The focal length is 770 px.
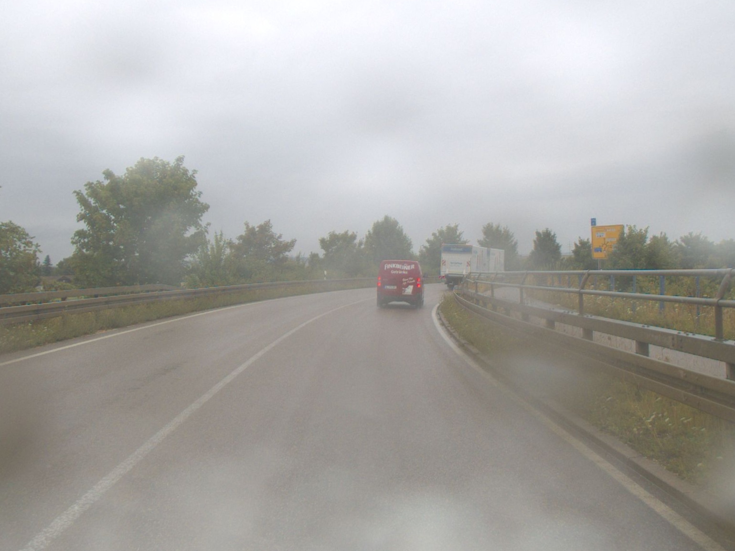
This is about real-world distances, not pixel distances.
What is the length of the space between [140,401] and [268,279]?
3819cm

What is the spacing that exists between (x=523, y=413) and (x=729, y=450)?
115 inches

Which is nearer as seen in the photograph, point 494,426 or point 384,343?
point 494,426

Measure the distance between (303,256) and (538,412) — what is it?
57.1 m

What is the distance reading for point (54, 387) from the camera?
9657 mm

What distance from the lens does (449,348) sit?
15552mm

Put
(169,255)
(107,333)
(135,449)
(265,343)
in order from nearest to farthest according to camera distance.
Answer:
1. (135,449)
2. (265,343)
3. (107,333)
4. (169,255)

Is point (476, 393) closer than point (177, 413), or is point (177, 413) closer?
point (177, 413)

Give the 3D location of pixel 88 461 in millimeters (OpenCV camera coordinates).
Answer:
(-2196, 1398, 6014)

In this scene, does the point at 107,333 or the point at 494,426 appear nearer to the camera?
the point at 494,426

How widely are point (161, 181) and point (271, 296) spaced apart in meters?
7.53

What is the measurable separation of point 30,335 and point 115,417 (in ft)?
23.0

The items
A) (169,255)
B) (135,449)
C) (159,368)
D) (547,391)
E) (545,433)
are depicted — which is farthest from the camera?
(169,255)

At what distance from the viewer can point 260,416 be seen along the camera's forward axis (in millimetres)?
8181

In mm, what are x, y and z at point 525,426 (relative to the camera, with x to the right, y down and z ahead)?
(1593, 1451, 7867)

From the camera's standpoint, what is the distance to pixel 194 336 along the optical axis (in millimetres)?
16787

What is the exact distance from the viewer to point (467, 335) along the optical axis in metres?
16.2

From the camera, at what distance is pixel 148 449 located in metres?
6.48

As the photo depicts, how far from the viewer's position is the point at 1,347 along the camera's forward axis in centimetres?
1269

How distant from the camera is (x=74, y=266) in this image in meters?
31.2

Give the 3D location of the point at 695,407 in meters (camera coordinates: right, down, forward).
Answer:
(3.01, 1.16, 7.19)

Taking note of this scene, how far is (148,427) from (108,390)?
2.43 m

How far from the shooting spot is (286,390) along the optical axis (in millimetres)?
9662
